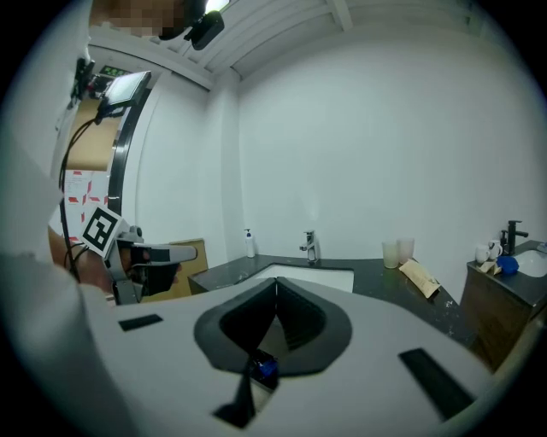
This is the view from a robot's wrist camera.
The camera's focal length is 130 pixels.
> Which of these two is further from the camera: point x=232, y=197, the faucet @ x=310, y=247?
Point x=232, y=197 is the farther one.
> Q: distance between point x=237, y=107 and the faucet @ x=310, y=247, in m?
Estimated: 1.461 m.
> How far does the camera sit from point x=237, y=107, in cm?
The depth is 106.6 cm.
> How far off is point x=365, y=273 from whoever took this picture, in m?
It's 0.430 m away.
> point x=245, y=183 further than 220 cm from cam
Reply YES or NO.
NO
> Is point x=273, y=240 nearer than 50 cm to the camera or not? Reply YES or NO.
NO
